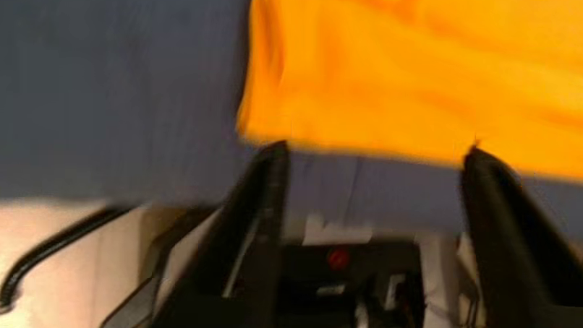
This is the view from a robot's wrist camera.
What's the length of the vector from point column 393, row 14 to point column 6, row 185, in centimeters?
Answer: 21.9 centimeters
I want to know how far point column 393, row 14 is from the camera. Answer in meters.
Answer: 0.245 meters
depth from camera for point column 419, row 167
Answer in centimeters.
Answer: 29.0 centimeters
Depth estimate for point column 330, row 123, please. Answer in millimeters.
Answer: 244 millimeters
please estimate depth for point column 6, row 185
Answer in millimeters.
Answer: 258 millimeters
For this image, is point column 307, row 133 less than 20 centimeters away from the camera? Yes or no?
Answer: no
